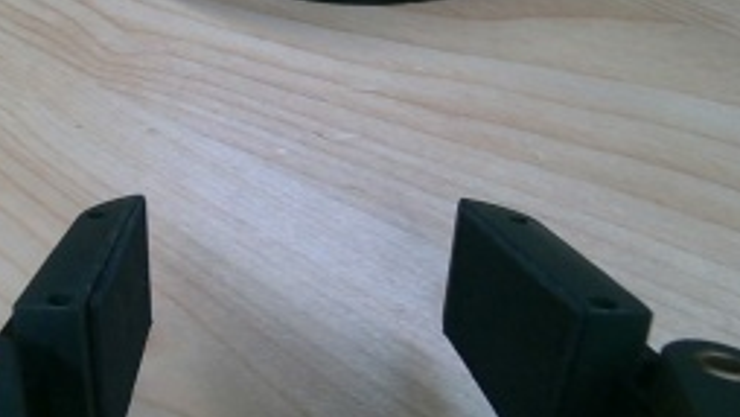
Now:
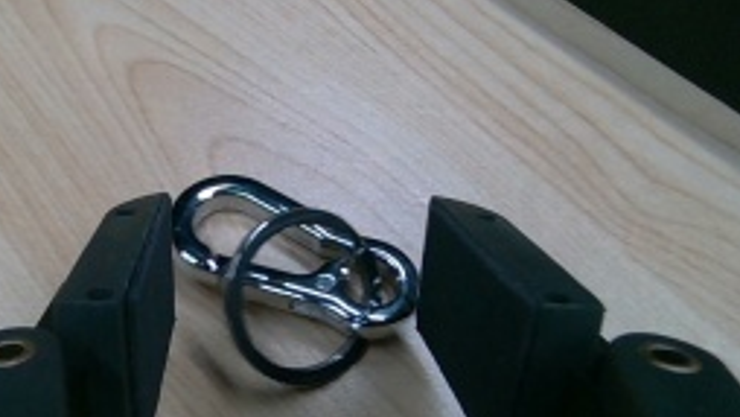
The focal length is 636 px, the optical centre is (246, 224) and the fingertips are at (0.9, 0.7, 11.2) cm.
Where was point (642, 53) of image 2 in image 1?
out of view
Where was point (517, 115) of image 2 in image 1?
[31, 14]
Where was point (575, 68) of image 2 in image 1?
out of view
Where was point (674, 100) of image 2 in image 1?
out of view
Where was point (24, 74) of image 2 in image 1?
out of view
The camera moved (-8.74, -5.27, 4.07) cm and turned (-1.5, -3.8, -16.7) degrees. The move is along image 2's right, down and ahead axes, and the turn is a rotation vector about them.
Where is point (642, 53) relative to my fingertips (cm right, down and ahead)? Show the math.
Same point in image 1: out of view, so can't triangulate
Depth: about 14.5 cm
Right of the camera = (x - centre x) * depth / focal length = (642 - 246) * 14.5 / 636 = 9.0 cm
Down from the camera = (y - centre y) * depth / focal length = (53 - 224) * 14.5 / 636 = -3.9 cm
From the fingertips = (right, down, depth) - fingertips = (9.0, -3.9, 14.5) - (0.9, 0.7, 11.2) = (8.1, -4.6, 3.3) cm
Between the fingers? no
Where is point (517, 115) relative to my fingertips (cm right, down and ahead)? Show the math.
Same point in image 1: (31, 14)
Lens distortion: small
With the camera's turn undone = (31, 14) rotated by (1.5, 3.8, 16.7) degrees = (145, -47)
Disparity in x = 145 - 517 = -372 px
Pixels from centre = 145 - 246 = -101 px
Depth = (focal length * move right - pixels from centre * move ahead) / disparity = (636 * (-8.74) - (-101) * 4.07) / (-372) = (-5558.64 - (-411.07)) / (-372) = -5147.57 / (-372) = 13.8 cm
Right of the camera = (x - centre x) * depth / focal length = (517 - 246) * 13.8 / 636 = 5.9 cm
Down from the camera = (y - centre y) * depth / focal length = (115 - 224) * 13.8 / 636 = -2.4 cm
From the fingertips = (right, down, depth) - fingertips = (5.9, -2.4, 13.8) - (0.9, 0.7, 11.2) = (5.0, -3.1, 2.6) cm
Between the fingers? no
